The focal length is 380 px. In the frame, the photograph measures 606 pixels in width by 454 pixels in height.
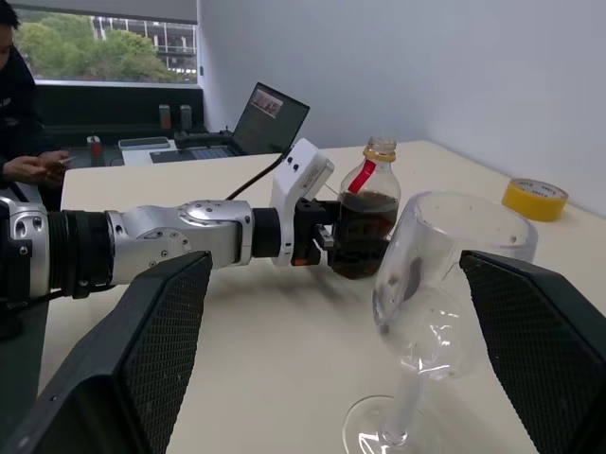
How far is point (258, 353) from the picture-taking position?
0.31 m

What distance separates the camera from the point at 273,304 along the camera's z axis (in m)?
0.36

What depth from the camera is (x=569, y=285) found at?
0.241ft

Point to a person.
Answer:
(20, 105)

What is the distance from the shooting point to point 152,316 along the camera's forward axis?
6.6 centimetres

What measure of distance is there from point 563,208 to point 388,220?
17.30 inches

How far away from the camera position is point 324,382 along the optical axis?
0.29 m

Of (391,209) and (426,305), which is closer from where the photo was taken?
(426,305)

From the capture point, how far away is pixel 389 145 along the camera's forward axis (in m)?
0.36

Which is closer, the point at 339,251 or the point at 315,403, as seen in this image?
the point at 315,403

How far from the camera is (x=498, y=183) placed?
2.319 ft

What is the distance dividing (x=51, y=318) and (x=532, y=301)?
1.187 ft

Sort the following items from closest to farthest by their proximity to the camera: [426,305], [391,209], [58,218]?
1. [426,305]
2. [58,218]
3. [391,209]

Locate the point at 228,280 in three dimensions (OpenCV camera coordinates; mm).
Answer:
(-72, 57, 388)

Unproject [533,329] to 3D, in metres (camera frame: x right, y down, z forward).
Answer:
(0.047, 0.021, 0.074)

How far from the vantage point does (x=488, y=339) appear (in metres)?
0.09

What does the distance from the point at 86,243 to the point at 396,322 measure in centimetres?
22.2

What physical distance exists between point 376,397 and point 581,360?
0.25 meters
